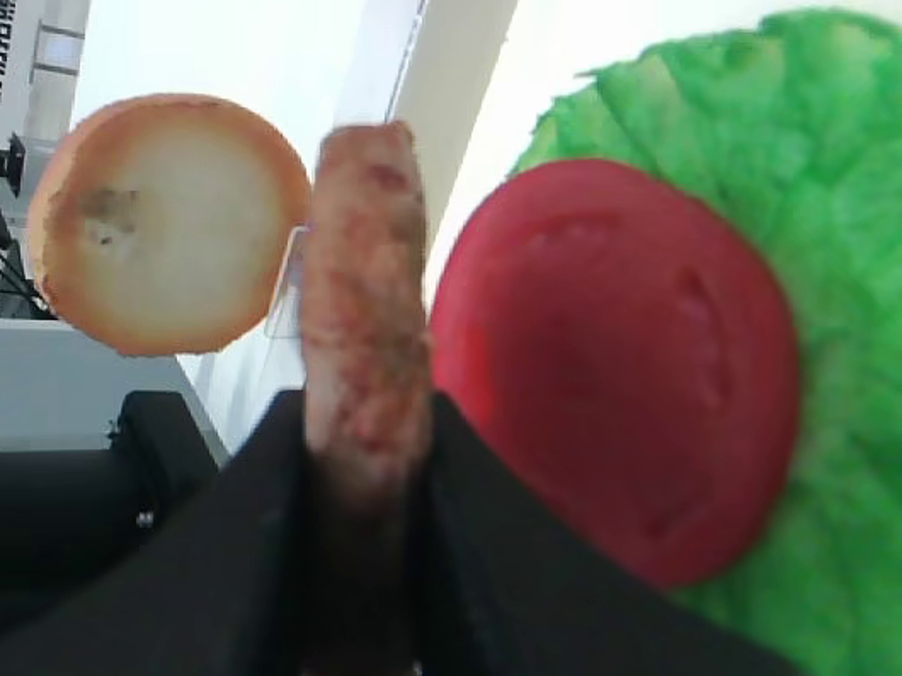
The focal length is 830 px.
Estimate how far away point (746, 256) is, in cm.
13.7
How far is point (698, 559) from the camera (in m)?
0.142
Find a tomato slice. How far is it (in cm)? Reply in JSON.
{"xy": [616, 349], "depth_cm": 15.4}
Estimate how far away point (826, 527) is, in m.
0.129
